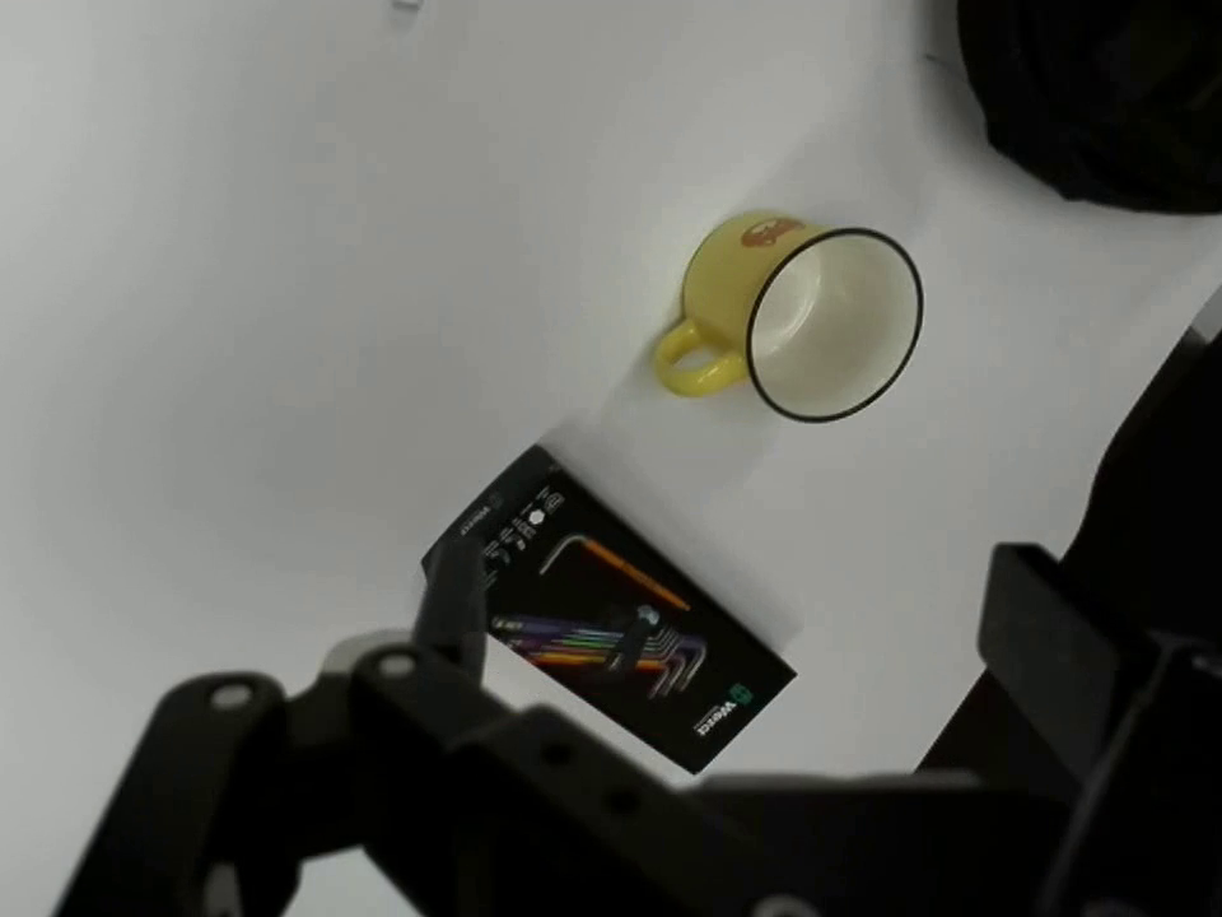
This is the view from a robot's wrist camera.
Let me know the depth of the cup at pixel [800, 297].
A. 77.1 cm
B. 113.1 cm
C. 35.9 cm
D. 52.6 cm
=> D.
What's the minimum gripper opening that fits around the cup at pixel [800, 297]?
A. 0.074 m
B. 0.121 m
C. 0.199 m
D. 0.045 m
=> B.
